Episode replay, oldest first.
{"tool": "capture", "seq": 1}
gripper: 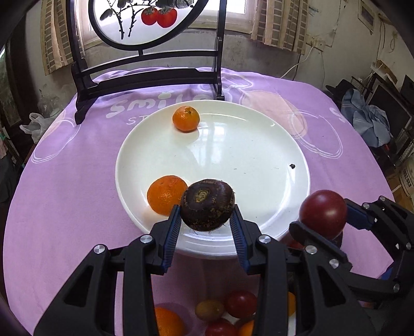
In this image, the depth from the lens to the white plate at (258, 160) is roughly 22.5 centimetres.
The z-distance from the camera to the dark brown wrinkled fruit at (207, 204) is 10.3 centimetres.
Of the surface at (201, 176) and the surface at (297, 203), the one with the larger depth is the surface at (201, 176).
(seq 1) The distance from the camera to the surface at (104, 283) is 4.7 centimetres.
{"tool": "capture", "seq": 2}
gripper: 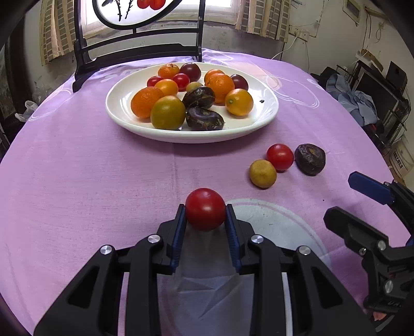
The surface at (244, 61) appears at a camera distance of 37.9 centimetres.
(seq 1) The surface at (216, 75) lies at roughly 29.9 centimetres from the camera.
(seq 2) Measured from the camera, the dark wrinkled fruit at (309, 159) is 15.4 centimetres away.
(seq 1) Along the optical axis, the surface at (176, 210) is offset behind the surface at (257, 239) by 3.2 centimetres.
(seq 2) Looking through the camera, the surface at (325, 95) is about 33.3 centimetres away.
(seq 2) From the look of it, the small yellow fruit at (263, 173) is 13.5 centimetres from the camera.
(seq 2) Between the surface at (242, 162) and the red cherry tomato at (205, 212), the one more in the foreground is the red cherry tomato at (205, 212).
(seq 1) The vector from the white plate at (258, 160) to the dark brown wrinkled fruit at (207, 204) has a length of 15.0 centimetres.
